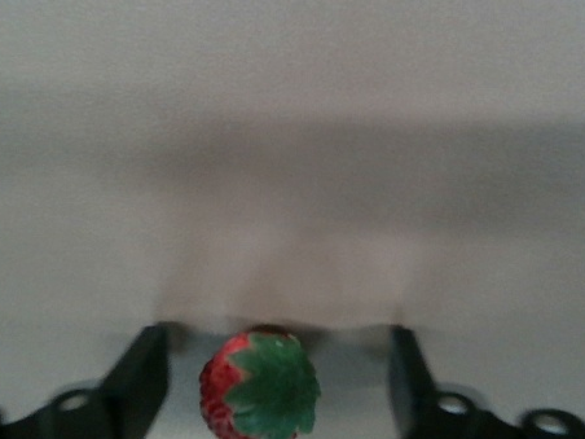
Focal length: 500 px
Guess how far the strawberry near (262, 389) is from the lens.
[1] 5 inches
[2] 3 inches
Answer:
1
